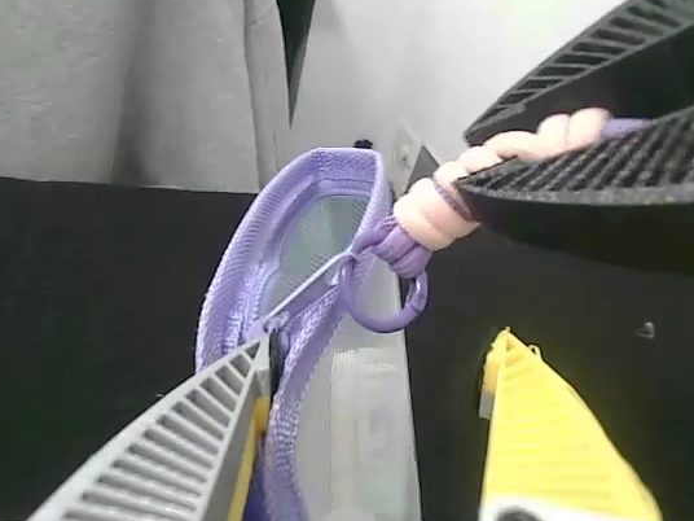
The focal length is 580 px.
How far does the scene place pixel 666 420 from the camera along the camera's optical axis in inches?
13.26

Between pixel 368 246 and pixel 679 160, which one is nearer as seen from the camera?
pixel 679 160

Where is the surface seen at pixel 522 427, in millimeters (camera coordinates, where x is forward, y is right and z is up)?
(96, 29, -27)

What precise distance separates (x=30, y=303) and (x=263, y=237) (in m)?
0.214

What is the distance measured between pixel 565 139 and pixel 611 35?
29 mm

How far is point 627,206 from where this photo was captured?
94 mm

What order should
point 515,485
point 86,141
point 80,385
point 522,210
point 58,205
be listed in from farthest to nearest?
point 86,141
point 58,205
point 80,385
point 522,210
point 515,485

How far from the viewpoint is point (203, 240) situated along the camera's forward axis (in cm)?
38.6

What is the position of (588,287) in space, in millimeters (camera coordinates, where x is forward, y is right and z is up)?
(431, 178, -20)

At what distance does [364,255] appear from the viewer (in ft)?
0.498

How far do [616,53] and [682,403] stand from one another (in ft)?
0.966

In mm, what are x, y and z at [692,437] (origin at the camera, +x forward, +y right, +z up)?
(328, 193, -99)

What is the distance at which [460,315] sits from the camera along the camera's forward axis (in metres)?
0.402

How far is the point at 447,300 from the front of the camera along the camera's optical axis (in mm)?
414

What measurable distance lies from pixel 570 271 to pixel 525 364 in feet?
1.180

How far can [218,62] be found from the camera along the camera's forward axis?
615 millimetres

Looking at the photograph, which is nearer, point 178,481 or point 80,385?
point 178,481

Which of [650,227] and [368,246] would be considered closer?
[650,227]

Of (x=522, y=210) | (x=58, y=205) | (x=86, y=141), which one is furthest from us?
(x=86, y=141)

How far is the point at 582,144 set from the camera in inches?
4.63

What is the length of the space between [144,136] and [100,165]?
54mm

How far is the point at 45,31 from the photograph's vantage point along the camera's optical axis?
0.547m

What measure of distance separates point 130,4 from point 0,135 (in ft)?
0.588
